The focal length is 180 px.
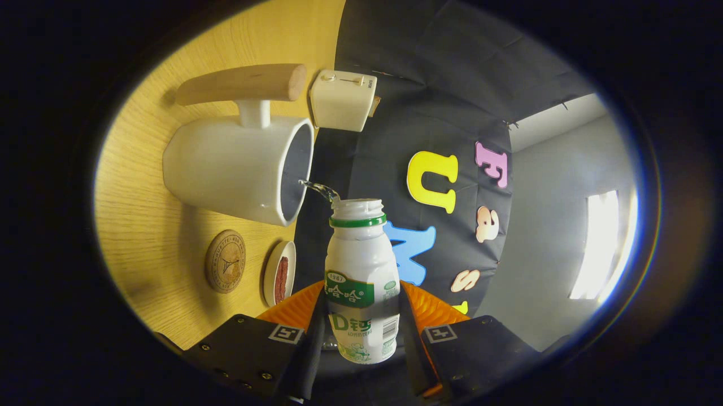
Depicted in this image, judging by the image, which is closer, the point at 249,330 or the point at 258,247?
the point at 249,330

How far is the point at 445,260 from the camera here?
80.5 centimetres

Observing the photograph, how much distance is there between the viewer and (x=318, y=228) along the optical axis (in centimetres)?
71.9

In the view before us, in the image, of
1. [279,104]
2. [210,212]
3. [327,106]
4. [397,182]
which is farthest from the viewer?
[397,182]

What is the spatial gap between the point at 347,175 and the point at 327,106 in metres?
0.37

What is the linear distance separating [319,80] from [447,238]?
2.812ft

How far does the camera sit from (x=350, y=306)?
0.336 ft

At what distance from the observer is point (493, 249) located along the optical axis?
33.91 inches

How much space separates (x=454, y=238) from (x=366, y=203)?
2.758 feet

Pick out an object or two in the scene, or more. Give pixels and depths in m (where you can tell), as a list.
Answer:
- wooden handle [243,83]
- wooden bench [141,225]
- small dish [279,272]
- round coaster [225,261]: 0.139 m

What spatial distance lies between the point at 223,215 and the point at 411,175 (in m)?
0.74

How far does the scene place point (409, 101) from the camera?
788 mm

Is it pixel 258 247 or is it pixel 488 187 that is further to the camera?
pixel 488 187

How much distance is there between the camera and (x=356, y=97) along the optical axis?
362 mm

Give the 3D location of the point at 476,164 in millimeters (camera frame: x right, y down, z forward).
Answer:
(599, -281, 845)

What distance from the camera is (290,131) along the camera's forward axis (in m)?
0.07

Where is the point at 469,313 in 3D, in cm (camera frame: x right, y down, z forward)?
(65.5, 74.8, 85.8)

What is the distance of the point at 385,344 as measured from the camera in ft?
0.36
